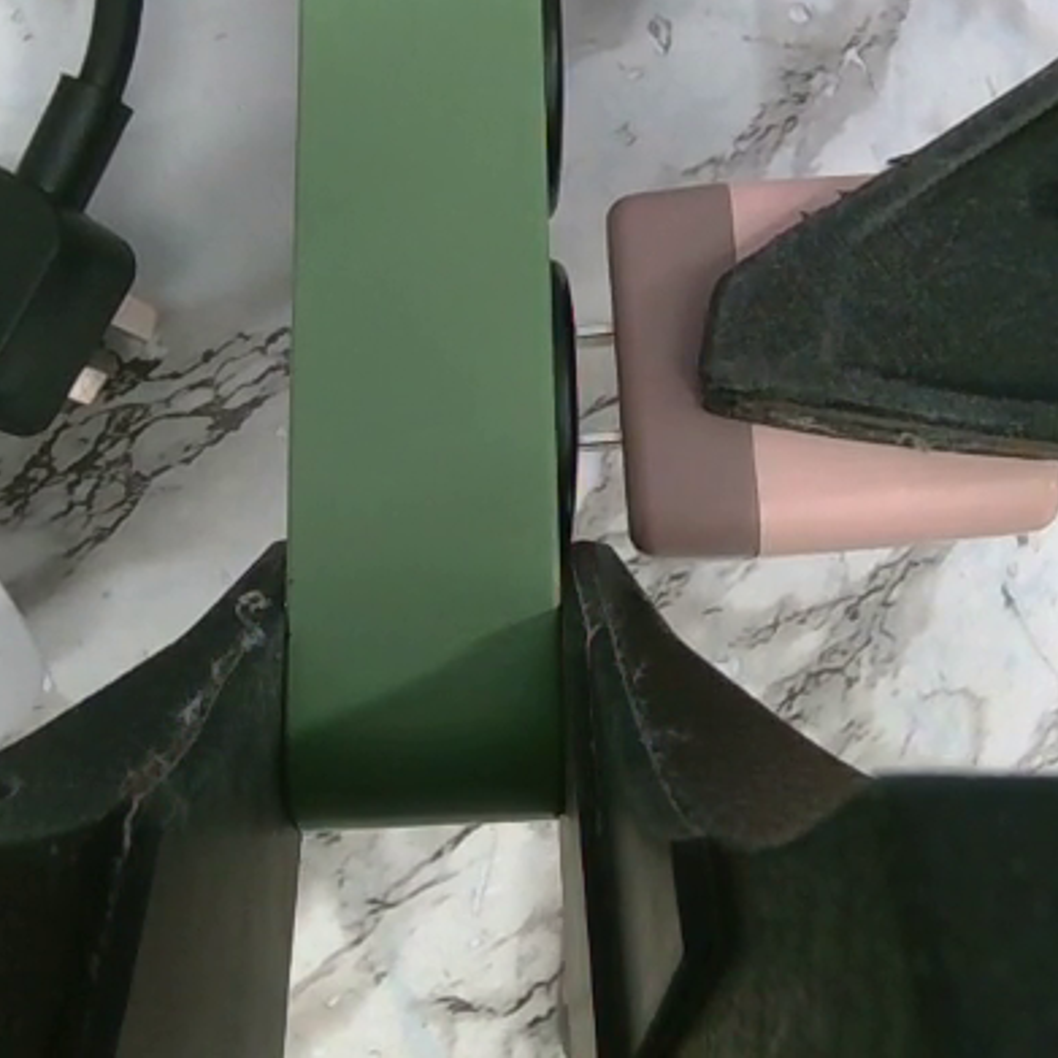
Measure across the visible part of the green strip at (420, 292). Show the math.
True size ≈ 2.7 cm
Edge pixels: (296, 292), (547, 292)
Apparent size = 547 − 296 = 251 px
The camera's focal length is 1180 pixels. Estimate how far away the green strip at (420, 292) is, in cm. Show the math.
Depth = focal length × true size ÷ apparent size = 1180 × 2.7 ÷ 251 = 12.7 cm
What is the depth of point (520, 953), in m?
0.25
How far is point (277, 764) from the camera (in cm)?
11.5
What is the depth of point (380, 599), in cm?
12.0
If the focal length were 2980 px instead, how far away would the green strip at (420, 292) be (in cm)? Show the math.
Depth = focal length × true size ÷ apparent size = 2980 × 2.7 ÷ 251 = 32.1 cm
